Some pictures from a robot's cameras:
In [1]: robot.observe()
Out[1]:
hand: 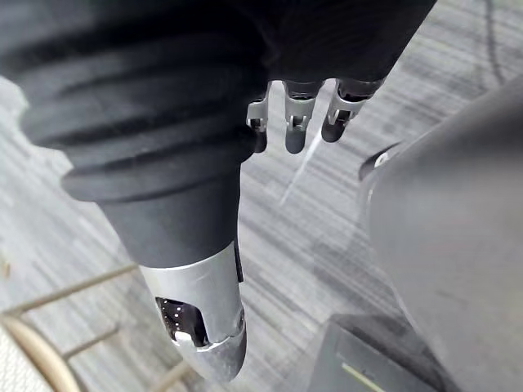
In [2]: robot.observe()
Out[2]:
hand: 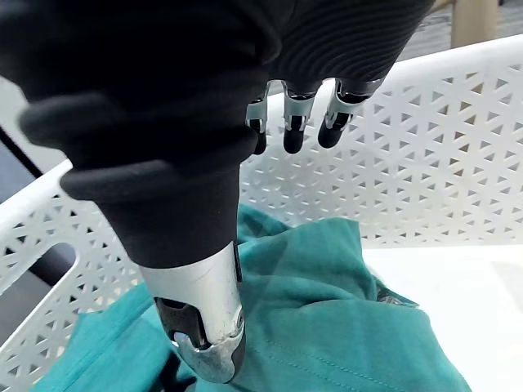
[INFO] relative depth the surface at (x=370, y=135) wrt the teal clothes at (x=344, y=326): 51 millimeters.
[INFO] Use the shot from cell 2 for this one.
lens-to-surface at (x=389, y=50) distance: 68 millimeters.
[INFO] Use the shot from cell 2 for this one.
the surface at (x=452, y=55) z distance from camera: 137 millimeters.
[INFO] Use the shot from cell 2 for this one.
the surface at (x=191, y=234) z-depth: 59 millimeters.
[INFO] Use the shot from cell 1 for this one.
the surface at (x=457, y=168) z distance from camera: 111 millimeters.
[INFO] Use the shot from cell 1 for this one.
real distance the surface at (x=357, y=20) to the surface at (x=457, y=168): 85 millimeters.
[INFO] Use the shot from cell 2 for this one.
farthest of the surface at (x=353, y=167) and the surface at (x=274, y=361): The surface at (x=353, y=167).
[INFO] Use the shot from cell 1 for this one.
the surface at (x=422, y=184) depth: 126 millimeters.
